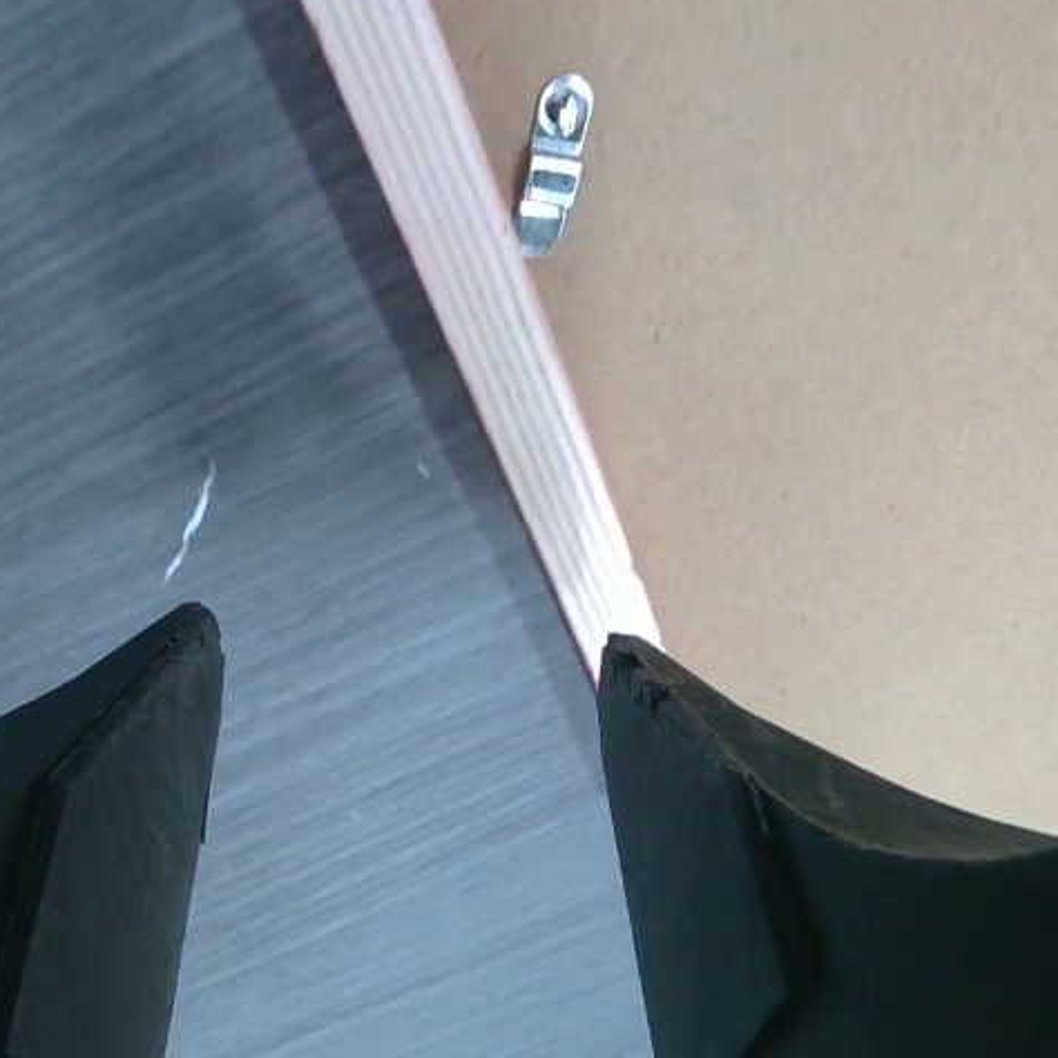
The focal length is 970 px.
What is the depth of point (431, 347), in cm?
16.0
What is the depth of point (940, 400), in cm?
17.9
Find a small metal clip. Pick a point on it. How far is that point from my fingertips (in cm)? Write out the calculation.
Where the fingertips would meet: at (412, 643), depth ≈ 14.9 cm
Small metal clip: at (552, 166), depth ≈ 14.5 cm
Forward = object depth − fingertip depth = 14.5 − 14.9 = -0.4 cm
Right of the fingertips ≈ 2.1 cm
Down from the fingertips ≈ -7.2 cm
Total distance = √(forward² + right² + down²) = √((-0.4)² + 2.1² + (-7.2)²) = 7.5 cm
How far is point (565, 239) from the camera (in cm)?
15.3
